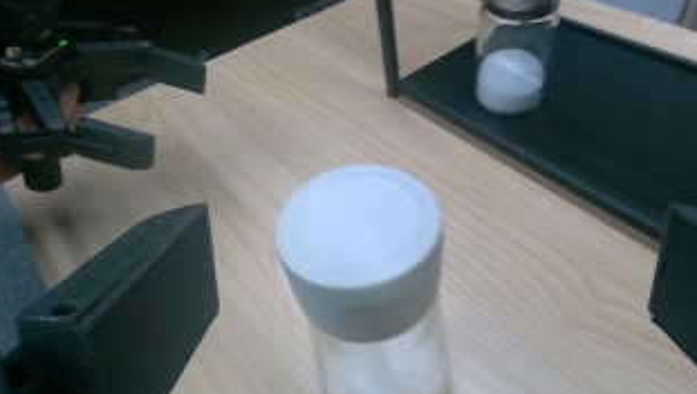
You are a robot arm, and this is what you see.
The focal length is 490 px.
Relative to the camera, pixel (586,251) sits at a depth of 32.9 cm.
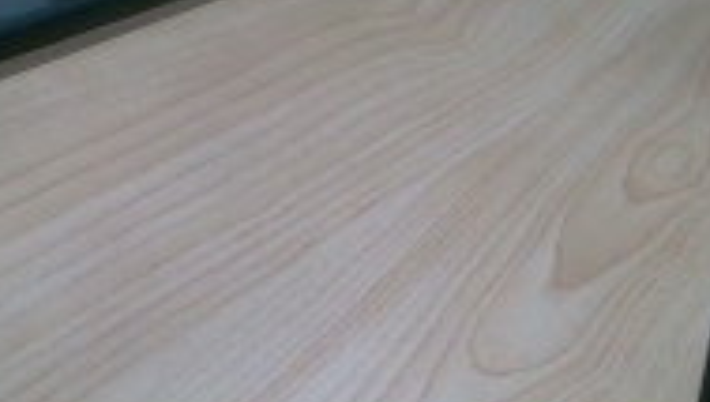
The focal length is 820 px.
Relative to the camera, pixel (595,43) sits at a depth of 37.8 cm.
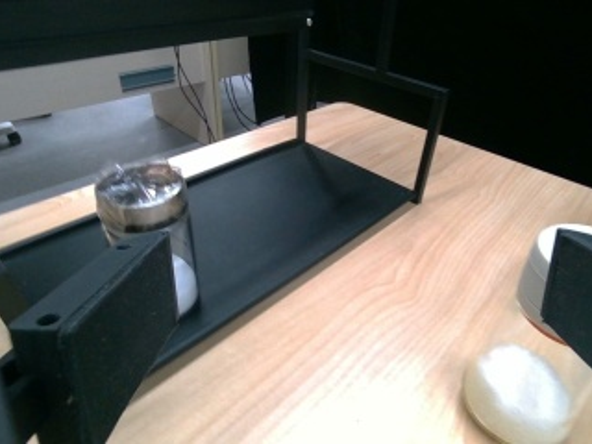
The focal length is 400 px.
Relative to the camera, pixel (150,67) sits at a depth of 164.2 cm.
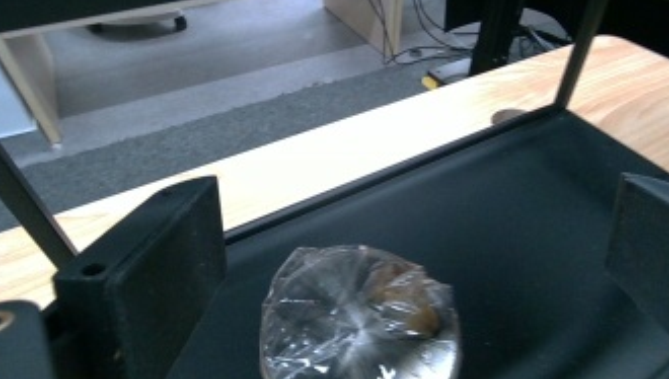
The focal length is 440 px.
Relative to the camera, pixel (102,185) sits at a depth of 130.3 cm.
